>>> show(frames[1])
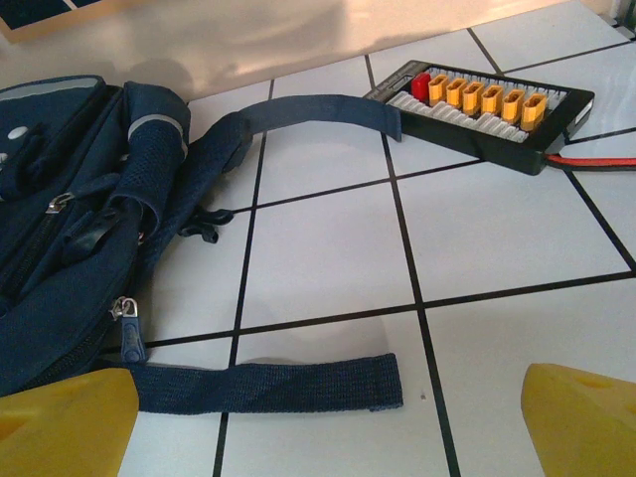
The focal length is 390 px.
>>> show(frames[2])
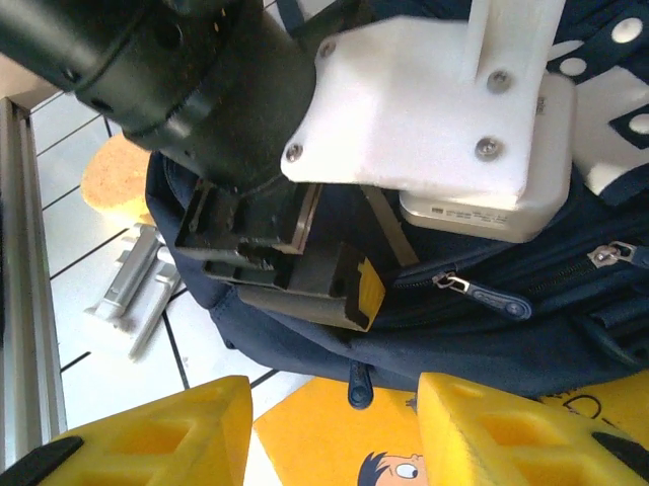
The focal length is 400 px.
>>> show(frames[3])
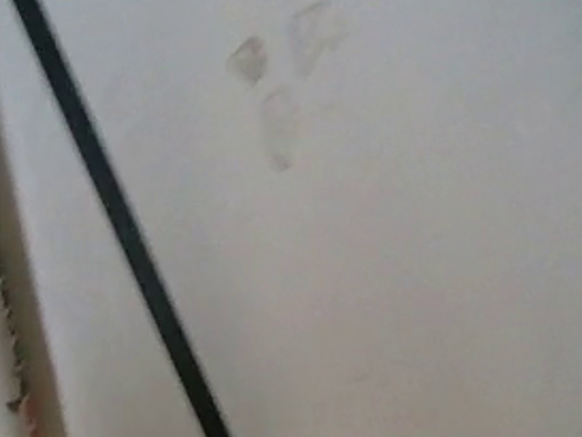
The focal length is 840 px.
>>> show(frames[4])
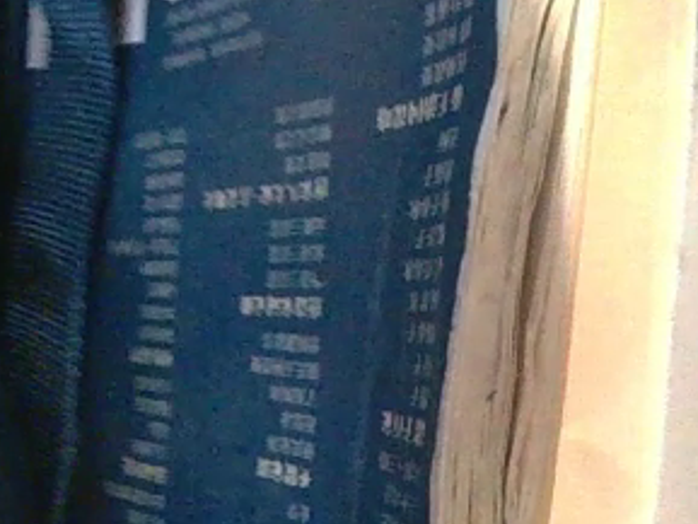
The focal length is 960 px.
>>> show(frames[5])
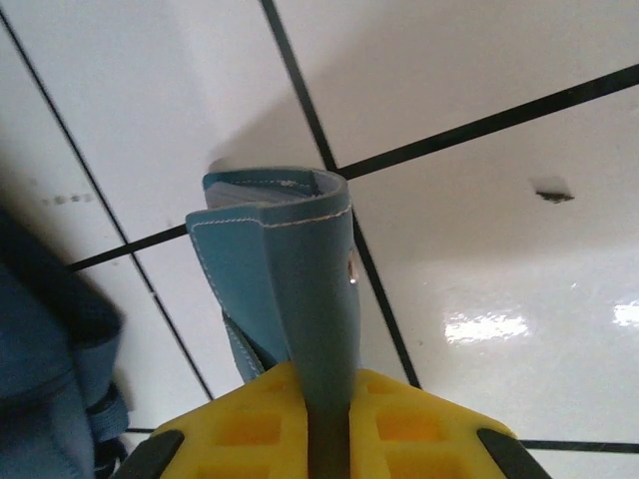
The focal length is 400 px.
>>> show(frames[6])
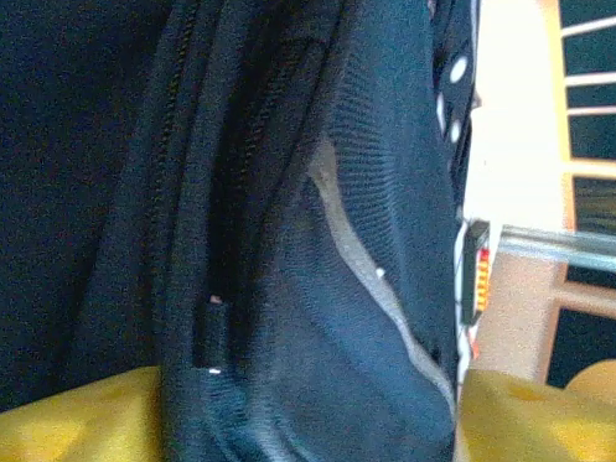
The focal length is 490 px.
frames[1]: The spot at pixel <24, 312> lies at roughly 17.9 centimetres from the camera.
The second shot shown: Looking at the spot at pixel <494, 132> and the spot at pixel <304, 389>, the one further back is the spot at pixel <304, 389>.
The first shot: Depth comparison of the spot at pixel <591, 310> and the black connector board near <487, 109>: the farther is the black connector board near <487, 109>.
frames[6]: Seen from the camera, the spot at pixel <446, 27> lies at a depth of 27.9 centimetres.
